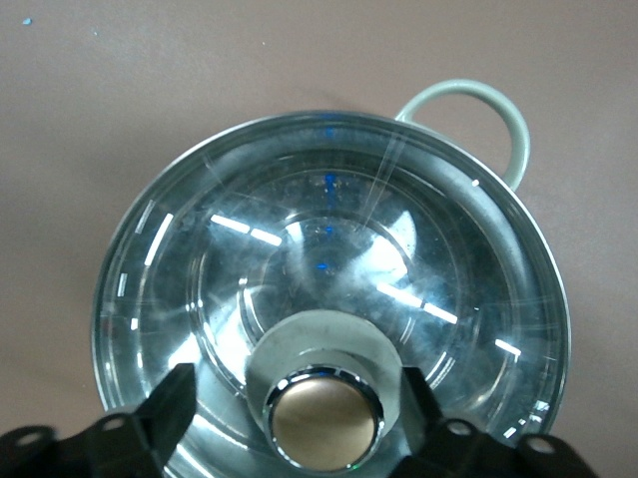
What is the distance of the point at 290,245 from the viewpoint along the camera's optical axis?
26.0cm

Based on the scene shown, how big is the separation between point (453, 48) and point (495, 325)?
21.6cm

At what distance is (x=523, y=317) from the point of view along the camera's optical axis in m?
0.195

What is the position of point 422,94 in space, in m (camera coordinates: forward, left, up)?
(0.303, -0.081, 0.113)

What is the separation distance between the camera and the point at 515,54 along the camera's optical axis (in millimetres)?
298

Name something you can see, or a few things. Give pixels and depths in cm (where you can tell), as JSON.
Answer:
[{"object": "pale loop handle", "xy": [513, 121]}, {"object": "copper knob", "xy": [325, 422], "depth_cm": 13.3}]

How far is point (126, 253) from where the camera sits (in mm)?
193

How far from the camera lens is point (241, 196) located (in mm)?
217

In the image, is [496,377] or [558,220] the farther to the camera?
[558,220]

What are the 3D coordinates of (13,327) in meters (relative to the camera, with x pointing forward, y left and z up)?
(0.348, 0.276, -0.080)

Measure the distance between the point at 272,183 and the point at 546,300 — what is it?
153 millimetres

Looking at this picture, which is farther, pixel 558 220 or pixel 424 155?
pixel 558 220

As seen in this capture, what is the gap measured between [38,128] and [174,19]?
14.5 centimetres

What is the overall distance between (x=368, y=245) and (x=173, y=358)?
0.458 ft

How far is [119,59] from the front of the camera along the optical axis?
0.311 metres

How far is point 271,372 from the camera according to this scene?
5.74 inches

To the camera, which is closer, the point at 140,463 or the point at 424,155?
the point at 140,463

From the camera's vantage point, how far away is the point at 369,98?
12.08 inches
